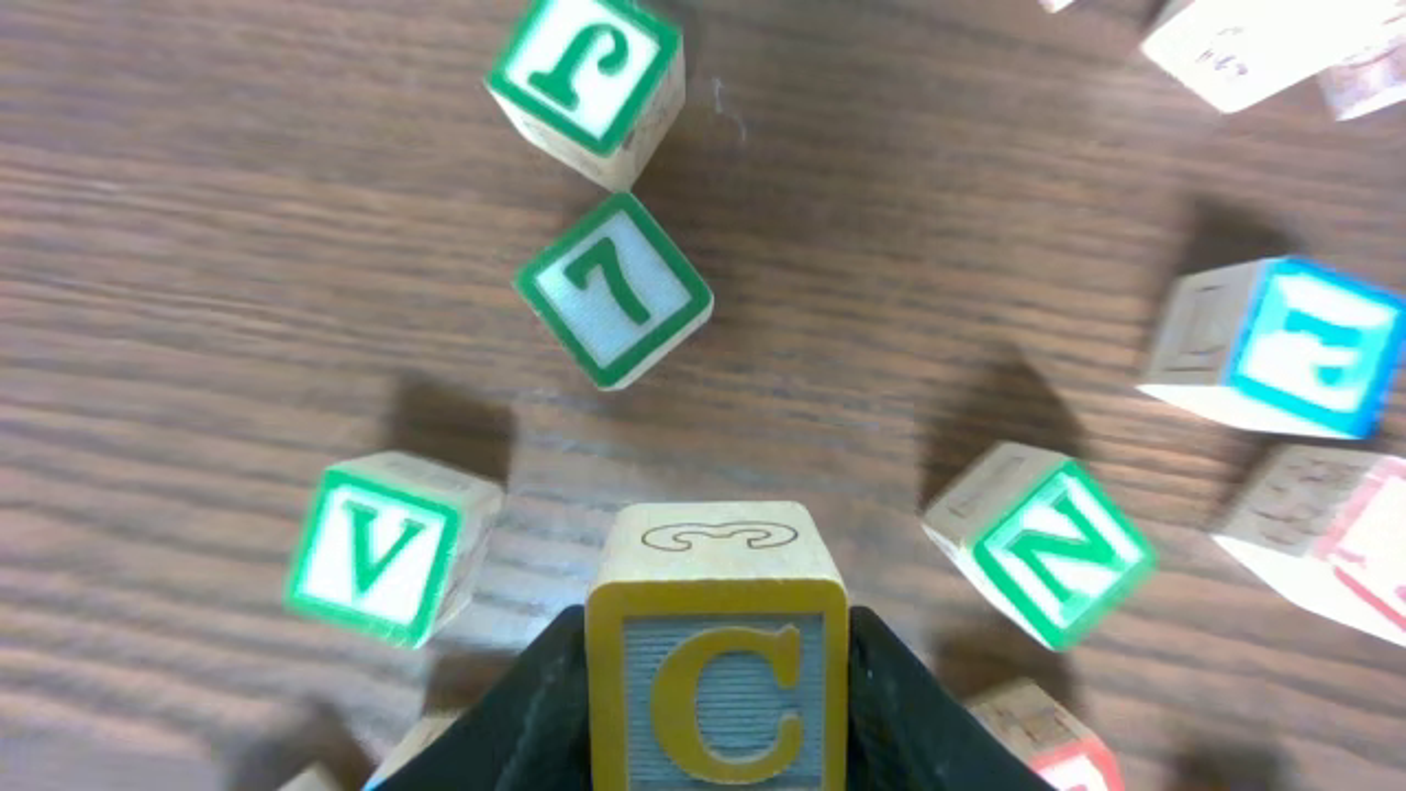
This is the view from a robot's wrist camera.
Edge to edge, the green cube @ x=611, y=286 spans 0.029 metres.
